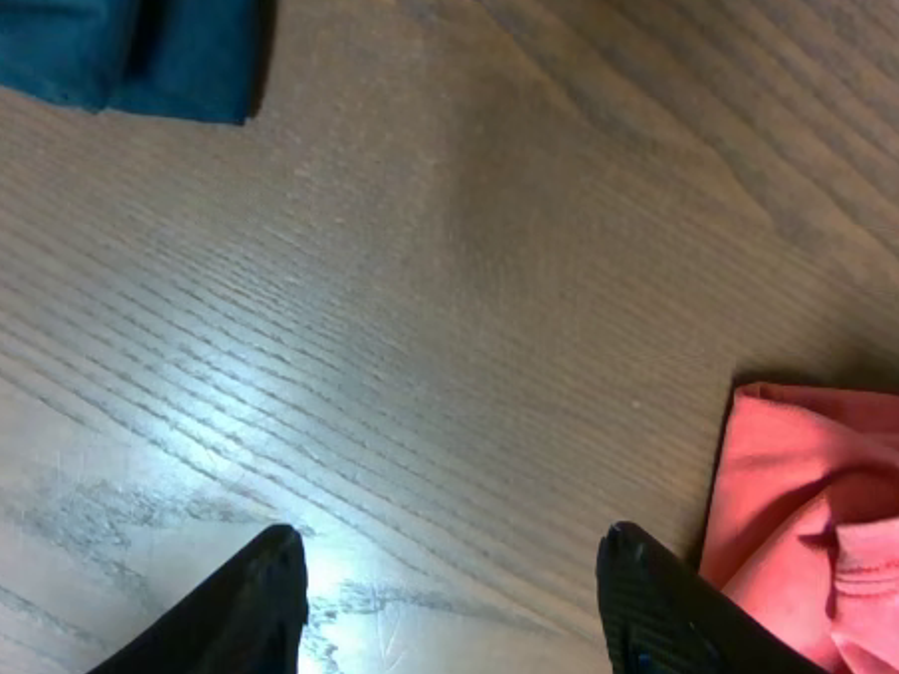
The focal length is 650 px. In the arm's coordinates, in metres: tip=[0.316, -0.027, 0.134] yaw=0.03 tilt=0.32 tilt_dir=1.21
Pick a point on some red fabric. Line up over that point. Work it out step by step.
Red fabric: at (890, 585)
Spot straight below the gripper: (401, 358)
Error right in the image ≈ 0.149 m
Error up in the image ≈ -0.061 m
Image right, in the arm's axes = (cos(yaw), sin(yaw)) = (cos(0.03), sin(0.03)) = (1.000, 0.030)
Image up, in the arm's axes = (-sin(yaw), cos(yaw)) = (-0.030, 1.000)
Move = error right · image right + error up · image up = 0.149 · (1.000, 0.030) + (-0.061) · (-0.030, 1.000) = (0.151, -0.057) m
Target = tip + move = (0.316, -0.027) + (0.151, -0.057) = (0.467, -0.084) m
Length of the move = √(0.151² + (-0.057)²) = 0.161 m
Lined up already (within 0.02 m)? 0.161 ≥ 0.02, so no
